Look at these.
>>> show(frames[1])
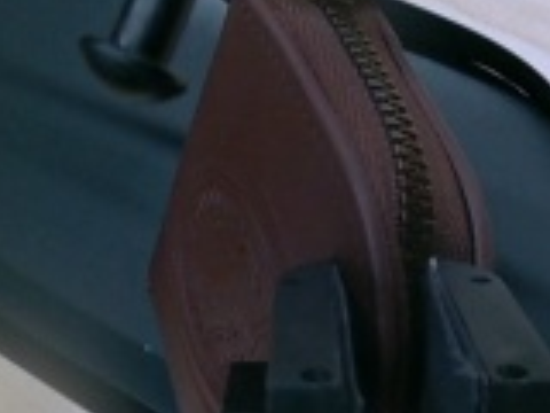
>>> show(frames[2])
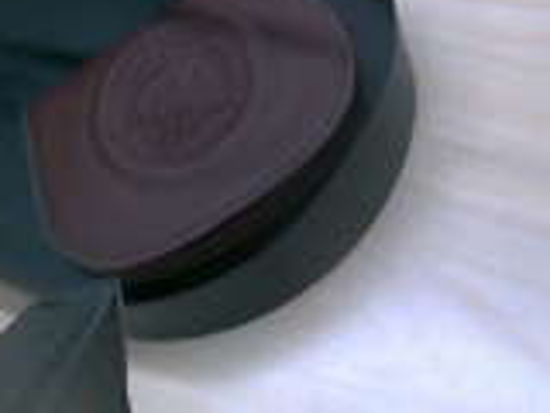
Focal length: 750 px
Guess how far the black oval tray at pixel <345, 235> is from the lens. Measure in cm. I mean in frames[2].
Around 21.2 centimetres.

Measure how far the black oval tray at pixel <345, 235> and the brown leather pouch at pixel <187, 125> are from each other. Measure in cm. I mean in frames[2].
Around 5.7 centimetres.

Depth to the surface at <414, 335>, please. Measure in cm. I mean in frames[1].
Around 11.1 centimetres.

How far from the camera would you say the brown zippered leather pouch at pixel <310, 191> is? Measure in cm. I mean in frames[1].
Around 12.3 centimetres.

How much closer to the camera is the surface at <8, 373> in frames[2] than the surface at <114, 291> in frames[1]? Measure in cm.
19.4 centimetres.

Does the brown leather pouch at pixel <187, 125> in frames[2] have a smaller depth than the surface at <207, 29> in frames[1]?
Yes.

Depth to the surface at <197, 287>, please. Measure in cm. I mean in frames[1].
Around 15.5 centimetres.

